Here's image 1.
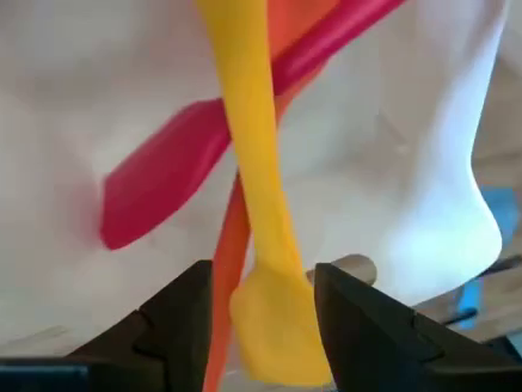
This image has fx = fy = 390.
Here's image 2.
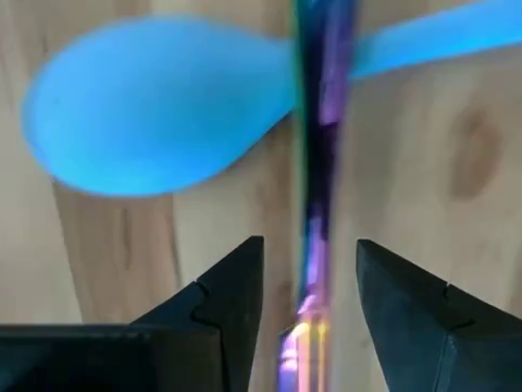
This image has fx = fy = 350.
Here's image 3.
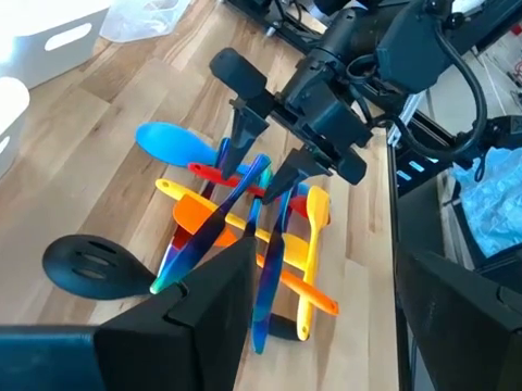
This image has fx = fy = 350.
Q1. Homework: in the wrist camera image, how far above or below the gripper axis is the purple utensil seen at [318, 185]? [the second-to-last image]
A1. Up: 1.8 cm.

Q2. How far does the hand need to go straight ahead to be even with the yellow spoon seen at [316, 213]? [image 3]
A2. 30.4 cm.

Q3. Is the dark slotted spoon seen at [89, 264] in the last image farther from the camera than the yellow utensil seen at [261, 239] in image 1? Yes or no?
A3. Yes.

